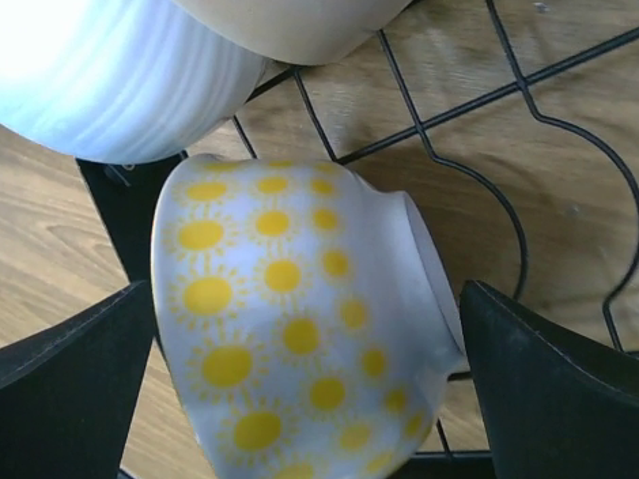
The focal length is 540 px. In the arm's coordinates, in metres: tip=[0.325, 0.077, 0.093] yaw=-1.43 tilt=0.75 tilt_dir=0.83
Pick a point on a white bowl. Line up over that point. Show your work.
White bowl: pixel (306, 309)
Going straight down, the gripper lands at: (305, 294)
Gap right in the image ≈ 0.016 m
Gap up in the image ≈ 0.010 m (as if seen from straight overhead; perspective puts the point's pixel below the landing spot)
Image right, in the arm's axes = (cos(yaw), sin(yaw)) = (cos(-1.43), sin(-1.43)) = (0.140, -0.990)
Image up, in the arm's axes = (-sin(yaw), cos(yaw)) = (0.990, 0.140)
Move = gap right × image right + gap up × image up = 0.016 × (0.140, -0.990) + 0.010 × (0.990, 0.140) = (0.012, -0.014) m
New position = tip + move = (0.325, 0.077) + (0.012, -0.014) = (0.337, 0.063) m
Distance to move = √(0.012² + (-0.014)²) = 0.018 m
Lined up before the move (within 0.02 m)? 0.018 < 0.02, so yes
